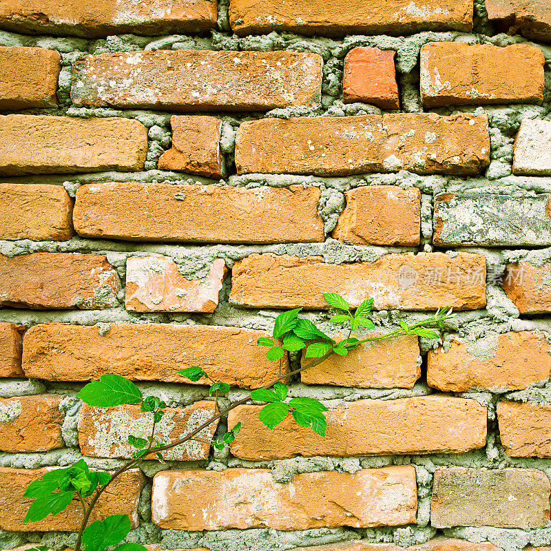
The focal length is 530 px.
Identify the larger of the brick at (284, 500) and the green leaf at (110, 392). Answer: the brick
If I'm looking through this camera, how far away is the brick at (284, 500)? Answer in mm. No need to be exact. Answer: 499 mm
